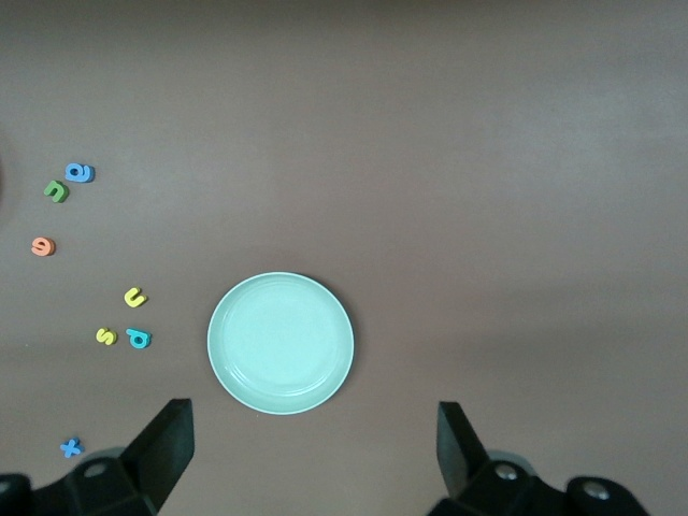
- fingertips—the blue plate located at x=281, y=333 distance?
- The blue plate located at x=281, y=333 is 42.5cm away.
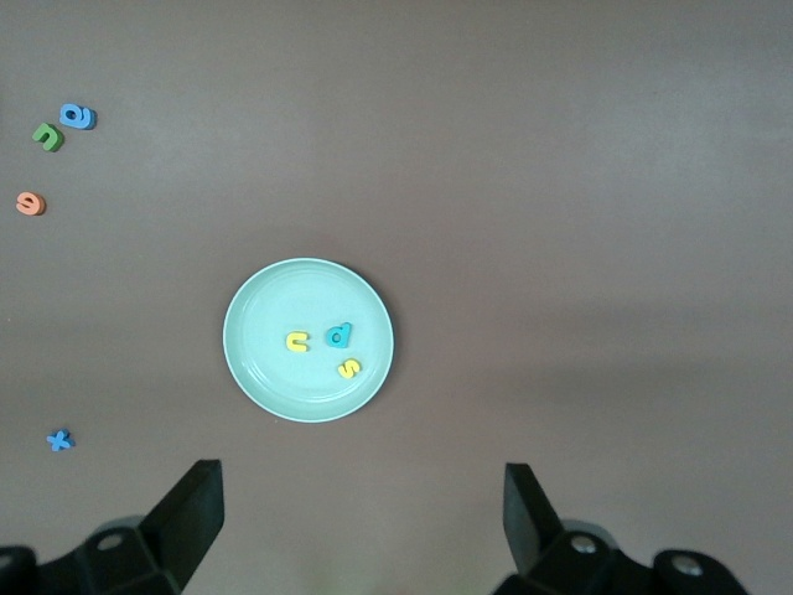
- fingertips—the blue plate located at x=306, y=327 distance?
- The blue plate located at x=306, y=327 is 42.2cm away.
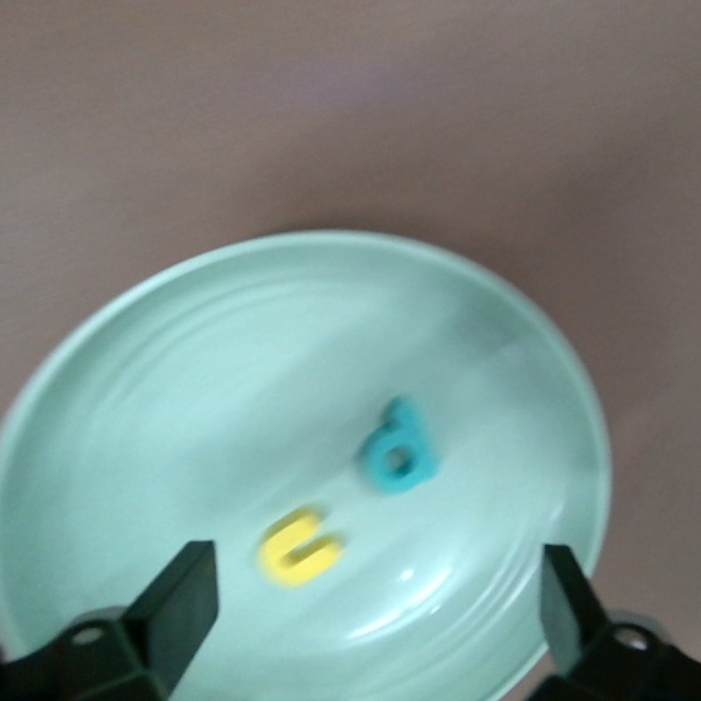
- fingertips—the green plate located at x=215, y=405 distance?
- The green plate located at x=215, y=405 is 7.3cm away.
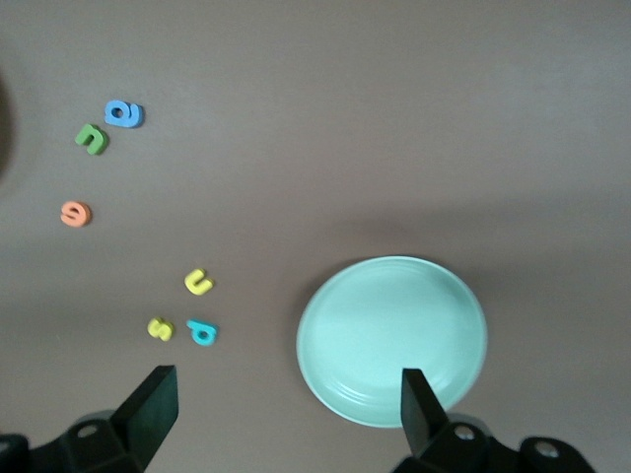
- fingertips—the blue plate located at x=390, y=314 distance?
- The blue plate located at x=390, y=314 is 27.0cm away.
